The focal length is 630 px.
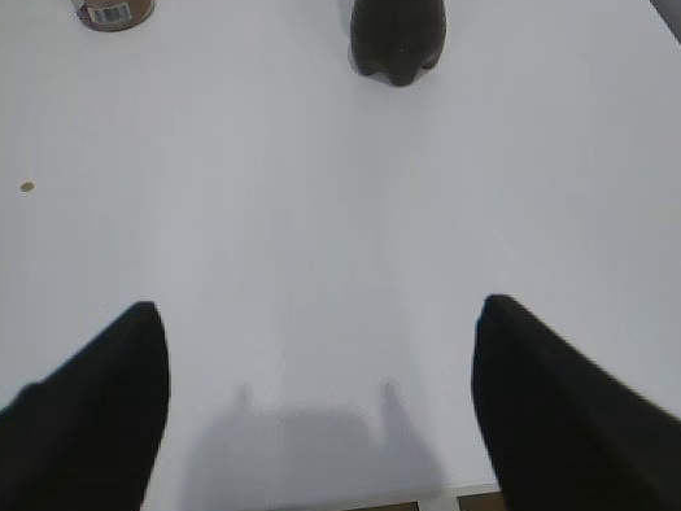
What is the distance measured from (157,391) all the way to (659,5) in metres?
0.501

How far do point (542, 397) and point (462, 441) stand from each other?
190 millimetres

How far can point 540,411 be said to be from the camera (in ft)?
0.303

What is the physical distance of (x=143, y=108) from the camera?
0.383 metres

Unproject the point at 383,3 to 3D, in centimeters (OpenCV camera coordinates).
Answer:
(2.4, -13.9, 34.4)

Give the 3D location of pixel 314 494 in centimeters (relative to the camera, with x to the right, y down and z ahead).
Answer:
(-1.0, 9.5, 26.0)

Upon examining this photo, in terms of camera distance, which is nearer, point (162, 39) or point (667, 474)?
point (667, 474)

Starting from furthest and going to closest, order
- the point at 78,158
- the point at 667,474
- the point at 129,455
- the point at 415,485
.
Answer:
the point at 78,158
the point at 415,485
the point at 129,455
the point at 667,474

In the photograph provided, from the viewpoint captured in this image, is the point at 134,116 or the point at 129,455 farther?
the point at 134,116

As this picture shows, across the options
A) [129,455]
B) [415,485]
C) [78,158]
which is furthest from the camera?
[78,158]

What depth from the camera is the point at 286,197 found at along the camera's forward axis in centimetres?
34.3

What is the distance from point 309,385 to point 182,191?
0.133 meters

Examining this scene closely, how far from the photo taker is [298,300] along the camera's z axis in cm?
30.8

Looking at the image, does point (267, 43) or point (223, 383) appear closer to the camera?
point (223, 383)

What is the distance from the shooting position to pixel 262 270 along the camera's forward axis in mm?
318

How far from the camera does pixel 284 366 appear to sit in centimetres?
29.0

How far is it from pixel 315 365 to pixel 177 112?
186 mm

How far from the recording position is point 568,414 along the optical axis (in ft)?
0.273

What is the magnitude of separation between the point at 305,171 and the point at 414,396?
0.139 m

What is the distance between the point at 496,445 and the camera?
11.3cm

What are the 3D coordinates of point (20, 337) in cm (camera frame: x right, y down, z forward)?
(-14.9, 3.8, 29.8)

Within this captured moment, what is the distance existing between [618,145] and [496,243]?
0.101 meters

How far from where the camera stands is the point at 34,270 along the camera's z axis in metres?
0.319
